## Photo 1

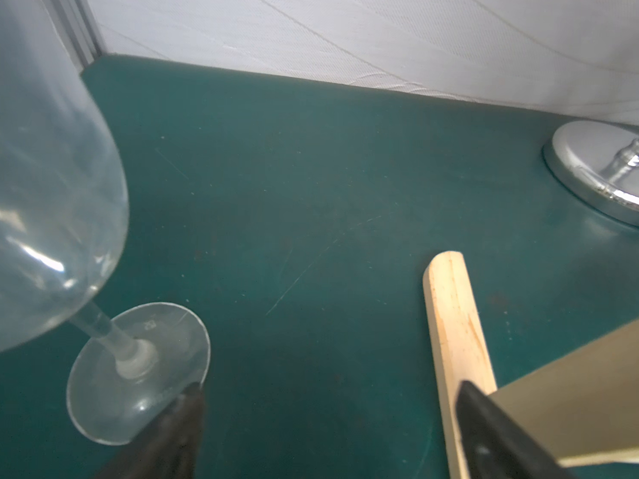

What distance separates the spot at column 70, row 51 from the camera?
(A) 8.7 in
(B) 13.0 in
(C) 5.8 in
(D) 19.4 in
B

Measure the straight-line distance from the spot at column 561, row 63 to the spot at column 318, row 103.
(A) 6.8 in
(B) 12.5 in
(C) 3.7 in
B

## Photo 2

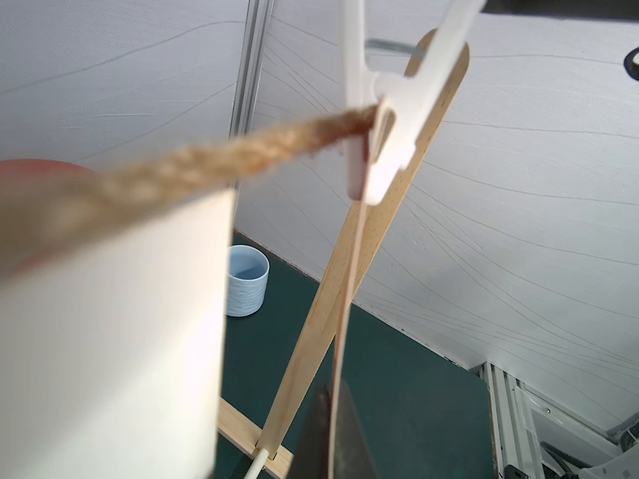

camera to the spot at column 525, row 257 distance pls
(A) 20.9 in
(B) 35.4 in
A

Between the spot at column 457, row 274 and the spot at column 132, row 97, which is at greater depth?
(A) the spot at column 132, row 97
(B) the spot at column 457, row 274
B

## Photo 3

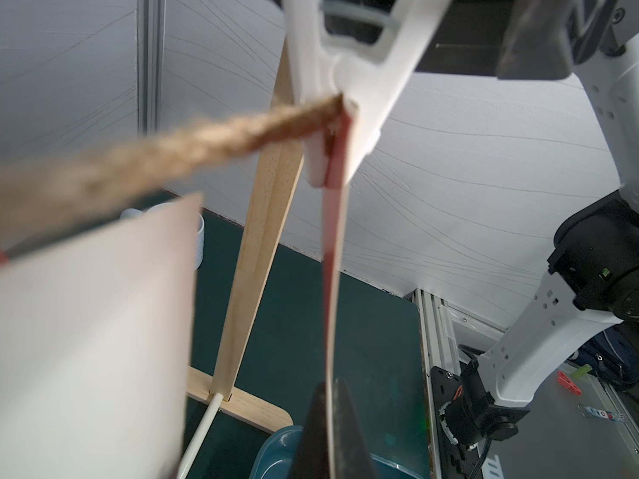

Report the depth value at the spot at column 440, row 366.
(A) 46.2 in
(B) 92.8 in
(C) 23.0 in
C

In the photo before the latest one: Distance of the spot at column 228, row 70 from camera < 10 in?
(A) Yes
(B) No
B

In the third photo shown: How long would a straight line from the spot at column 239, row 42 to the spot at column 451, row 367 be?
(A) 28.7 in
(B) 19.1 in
A

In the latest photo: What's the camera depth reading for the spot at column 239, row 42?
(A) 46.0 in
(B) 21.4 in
B

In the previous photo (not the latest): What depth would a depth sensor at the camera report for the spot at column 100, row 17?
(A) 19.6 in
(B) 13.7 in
B

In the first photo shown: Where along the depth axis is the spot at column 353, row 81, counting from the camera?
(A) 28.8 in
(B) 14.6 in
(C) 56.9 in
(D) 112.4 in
B

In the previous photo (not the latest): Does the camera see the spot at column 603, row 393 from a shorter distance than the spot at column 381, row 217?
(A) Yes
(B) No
B

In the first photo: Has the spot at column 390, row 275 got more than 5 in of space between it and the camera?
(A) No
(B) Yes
B

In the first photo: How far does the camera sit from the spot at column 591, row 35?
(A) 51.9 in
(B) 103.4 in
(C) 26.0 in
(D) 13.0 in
D

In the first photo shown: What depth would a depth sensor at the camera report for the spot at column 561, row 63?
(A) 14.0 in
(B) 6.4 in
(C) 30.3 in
A

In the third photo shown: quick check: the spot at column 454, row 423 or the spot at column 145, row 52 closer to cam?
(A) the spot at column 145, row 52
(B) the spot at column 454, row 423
B

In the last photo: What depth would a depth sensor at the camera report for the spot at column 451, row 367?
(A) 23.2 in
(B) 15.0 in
A

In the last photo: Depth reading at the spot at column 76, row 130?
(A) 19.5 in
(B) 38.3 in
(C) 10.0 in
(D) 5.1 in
A

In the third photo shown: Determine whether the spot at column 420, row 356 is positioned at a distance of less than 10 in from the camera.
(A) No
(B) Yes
A

